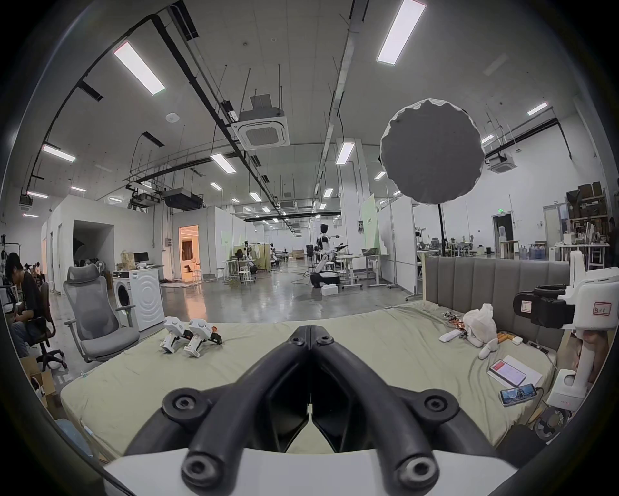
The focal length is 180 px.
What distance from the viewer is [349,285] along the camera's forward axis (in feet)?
13.285

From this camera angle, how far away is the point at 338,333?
0.964 m

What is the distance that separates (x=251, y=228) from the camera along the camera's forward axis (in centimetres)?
778.7

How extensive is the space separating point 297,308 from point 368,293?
4.770ft

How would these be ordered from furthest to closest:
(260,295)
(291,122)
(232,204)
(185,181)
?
(232,204)
(185,181)
(291,122)
(260,295)

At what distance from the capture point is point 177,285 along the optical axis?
519.6 cm

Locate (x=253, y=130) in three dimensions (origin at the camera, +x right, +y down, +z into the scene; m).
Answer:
(-1.078, -2.227, 2.906)

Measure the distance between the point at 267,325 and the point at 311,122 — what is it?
611.2 centimetres

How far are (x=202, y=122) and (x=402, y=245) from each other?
641.0 centimetres

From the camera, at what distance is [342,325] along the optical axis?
1.058 meters

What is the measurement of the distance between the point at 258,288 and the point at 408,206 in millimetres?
4093

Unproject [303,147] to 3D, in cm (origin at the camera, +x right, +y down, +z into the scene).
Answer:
(-26.4, -391.0, 637.9)

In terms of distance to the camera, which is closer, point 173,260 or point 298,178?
point 173,260

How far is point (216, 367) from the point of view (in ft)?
2.046

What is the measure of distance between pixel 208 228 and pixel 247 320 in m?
5.374

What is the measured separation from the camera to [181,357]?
0.655m

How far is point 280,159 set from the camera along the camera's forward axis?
280.05 inches

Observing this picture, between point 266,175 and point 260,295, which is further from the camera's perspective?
point 266,175

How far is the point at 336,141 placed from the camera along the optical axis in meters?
5.928

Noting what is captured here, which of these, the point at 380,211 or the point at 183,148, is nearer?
the point at 380,211

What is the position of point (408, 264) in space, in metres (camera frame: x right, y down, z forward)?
(1.756, 0.294, 2.941)

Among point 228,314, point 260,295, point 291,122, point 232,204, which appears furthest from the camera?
point 232,204

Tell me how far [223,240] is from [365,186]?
590.5cm
